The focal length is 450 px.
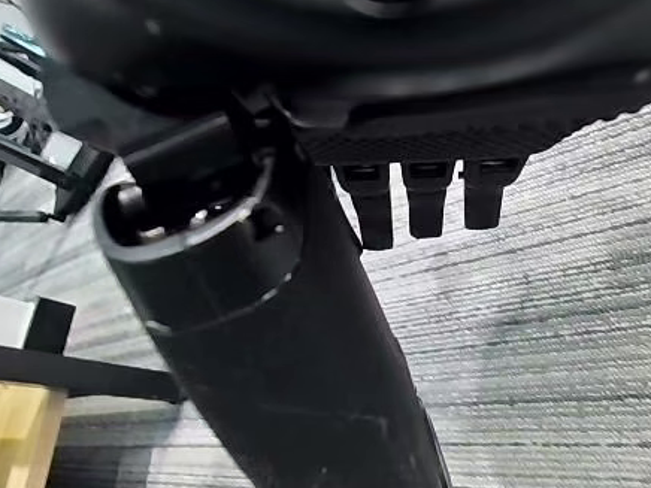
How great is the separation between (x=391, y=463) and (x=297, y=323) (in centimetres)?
3.9

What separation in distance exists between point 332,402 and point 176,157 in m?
0.046

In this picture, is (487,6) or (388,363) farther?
(388,363)

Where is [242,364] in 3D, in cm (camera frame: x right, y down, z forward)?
(-1.3, 1.9, 7.0)

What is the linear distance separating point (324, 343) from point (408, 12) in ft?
0.161

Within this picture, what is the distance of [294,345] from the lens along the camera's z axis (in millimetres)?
72

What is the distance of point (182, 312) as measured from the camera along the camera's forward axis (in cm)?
6.6

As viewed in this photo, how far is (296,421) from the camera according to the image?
0.076 m

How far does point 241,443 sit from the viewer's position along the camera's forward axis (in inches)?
3.12

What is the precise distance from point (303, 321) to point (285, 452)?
0.027m

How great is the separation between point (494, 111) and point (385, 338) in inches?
1.83

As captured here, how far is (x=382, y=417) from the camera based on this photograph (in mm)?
83

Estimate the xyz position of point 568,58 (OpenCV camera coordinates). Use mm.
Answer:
(27, -20, 49)

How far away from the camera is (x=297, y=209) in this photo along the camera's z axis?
0.069 meters

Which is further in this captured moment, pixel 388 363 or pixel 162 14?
pixel 388 363

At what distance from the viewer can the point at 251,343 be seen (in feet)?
0.226

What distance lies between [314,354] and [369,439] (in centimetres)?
2.3

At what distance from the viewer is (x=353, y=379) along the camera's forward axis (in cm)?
7.8

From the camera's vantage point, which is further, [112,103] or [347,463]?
[347,463]

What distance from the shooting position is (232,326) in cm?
6.7

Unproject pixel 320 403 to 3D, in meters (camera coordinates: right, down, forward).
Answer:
(-0.001, 0.027, 0.076)
